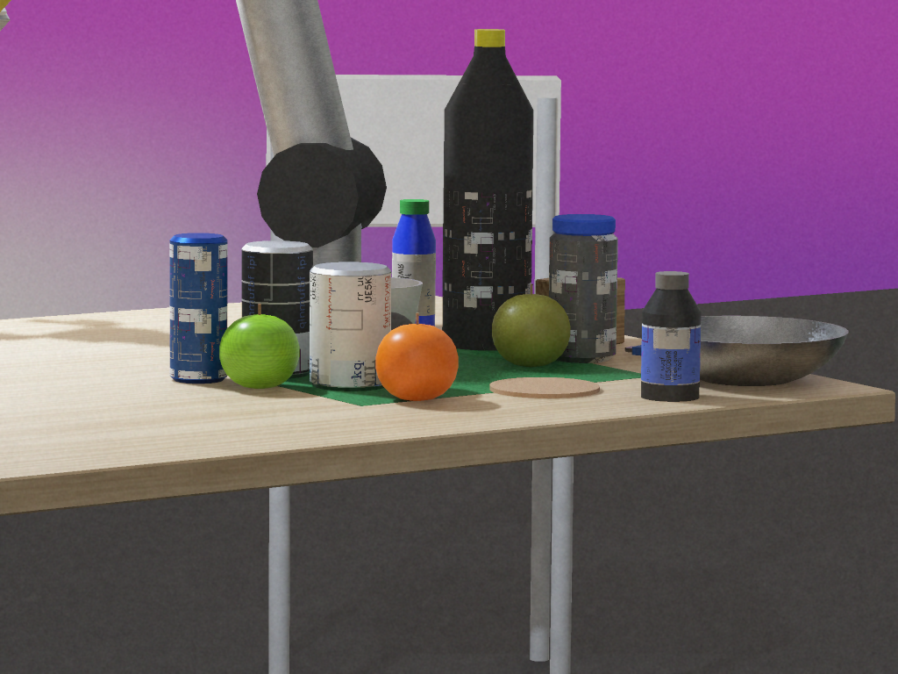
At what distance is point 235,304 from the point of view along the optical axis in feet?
12.595

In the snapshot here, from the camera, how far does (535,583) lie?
17.111ft

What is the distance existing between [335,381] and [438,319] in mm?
506

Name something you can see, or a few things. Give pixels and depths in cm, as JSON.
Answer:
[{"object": "bowl", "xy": [765, 359], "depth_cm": 325.9}, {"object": "coaster", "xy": [545, 387], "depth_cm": 326.1}]

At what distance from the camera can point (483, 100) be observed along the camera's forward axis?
3490mm

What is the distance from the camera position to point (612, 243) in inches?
135.11

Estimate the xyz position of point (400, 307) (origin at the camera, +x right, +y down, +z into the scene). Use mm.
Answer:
(-46, -28, 3404)

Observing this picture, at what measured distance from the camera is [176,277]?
10.761 ft

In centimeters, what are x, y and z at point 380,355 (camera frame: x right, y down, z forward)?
(-6.1, 1.7, 318.6)

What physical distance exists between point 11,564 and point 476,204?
254.4 cm

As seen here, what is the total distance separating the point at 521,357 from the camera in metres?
3.387

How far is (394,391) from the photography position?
10.453 ft

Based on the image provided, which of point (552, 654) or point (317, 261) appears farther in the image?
point (552, 654)

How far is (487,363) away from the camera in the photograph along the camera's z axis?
343.0 centimetres

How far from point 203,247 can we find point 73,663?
202.1 cm

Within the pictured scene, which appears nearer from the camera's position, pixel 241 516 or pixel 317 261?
pixel 317 261

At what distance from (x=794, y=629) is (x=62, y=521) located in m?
1.442
